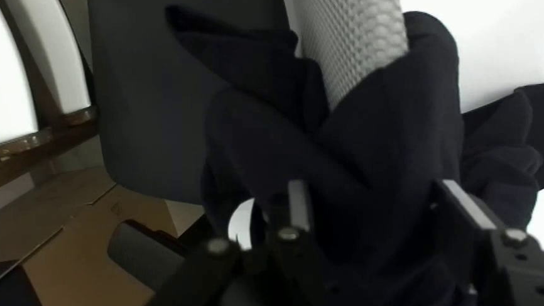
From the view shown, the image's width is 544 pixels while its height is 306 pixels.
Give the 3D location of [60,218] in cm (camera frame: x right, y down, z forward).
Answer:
(-47.0, 14.7, 103.6)

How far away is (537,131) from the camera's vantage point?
426 millimetres

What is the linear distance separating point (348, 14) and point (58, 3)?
2.813ft

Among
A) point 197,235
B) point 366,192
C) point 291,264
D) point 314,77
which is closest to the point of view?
point 291,264

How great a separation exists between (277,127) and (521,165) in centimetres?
20.1

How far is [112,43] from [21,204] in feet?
2.223

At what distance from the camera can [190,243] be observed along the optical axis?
2.555 ft

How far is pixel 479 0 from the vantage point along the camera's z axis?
422 mm

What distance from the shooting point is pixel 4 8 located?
31.76 inches

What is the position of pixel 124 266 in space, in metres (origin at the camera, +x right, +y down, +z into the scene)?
(-0.238, 0.182, 0.746)

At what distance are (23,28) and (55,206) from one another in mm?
445

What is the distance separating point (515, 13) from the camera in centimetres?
41.9

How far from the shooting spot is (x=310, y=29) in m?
0.191

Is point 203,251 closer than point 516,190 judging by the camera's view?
Yes

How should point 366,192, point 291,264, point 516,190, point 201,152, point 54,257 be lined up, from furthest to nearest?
1. point 54,257
2. point 201,152
3. point 516,190
4. point 366,192
5. point 291,264

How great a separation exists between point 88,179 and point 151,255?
66.5 cm

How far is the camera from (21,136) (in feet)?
2.500

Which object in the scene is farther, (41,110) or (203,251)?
(41,110)

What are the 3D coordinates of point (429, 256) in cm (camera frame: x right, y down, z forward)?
(5.6, 3.7, 16.4)

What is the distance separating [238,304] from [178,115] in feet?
2.120

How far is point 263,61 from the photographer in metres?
0.191

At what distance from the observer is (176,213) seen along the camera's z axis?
132.0cm

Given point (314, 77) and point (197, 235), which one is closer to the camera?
point (314, 77)
